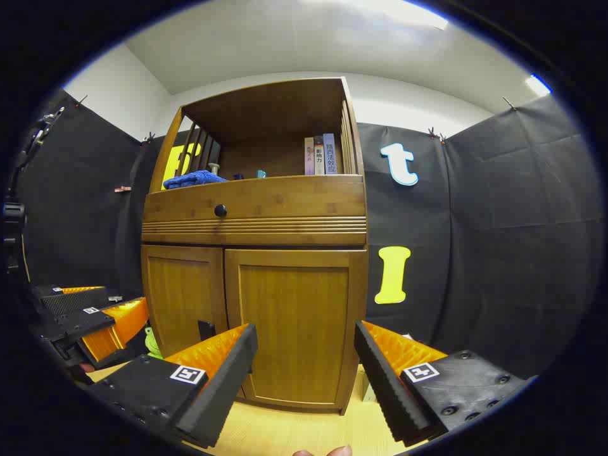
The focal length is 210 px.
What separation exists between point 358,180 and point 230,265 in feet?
1.03

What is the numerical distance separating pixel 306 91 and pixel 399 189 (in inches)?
26.60

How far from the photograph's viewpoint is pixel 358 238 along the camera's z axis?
1.170ft

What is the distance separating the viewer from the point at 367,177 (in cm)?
91.9

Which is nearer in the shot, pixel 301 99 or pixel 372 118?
pixel 301 99

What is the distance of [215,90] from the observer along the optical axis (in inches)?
40.50

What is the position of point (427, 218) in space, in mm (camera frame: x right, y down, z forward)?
(620, -56, 888)

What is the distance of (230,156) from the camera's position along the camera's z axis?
83.0 cm

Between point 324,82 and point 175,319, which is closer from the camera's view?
point 175,319

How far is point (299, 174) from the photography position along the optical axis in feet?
2.60

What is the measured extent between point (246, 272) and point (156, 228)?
27.8 centimetres

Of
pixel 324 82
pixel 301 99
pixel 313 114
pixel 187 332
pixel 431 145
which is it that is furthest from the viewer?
pixel 431 145

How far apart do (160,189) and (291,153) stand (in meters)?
0.54

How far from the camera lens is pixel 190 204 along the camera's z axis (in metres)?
0.41

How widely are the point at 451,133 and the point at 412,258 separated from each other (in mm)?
1038

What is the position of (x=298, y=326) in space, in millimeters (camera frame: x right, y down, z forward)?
(-10, 217, 351)

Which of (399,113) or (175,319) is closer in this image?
(175,319)

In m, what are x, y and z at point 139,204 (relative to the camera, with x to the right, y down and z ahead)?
(-0.930, -0.160, 0.862)

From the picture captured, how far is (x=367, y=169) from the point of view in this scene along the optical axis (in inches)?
36.48

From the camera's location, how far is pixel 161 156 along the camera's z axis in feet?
1.56

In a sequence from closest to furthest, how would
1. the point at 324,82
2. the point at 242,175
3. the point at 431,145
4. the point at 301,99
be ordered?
the point at 324,82 < the point at 301,99 < the point at 242,175 < the point at 431,145

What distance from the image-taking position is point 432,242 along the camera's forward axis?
869 millimetres

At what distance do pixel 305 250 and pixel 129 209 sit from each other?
44.85 inches
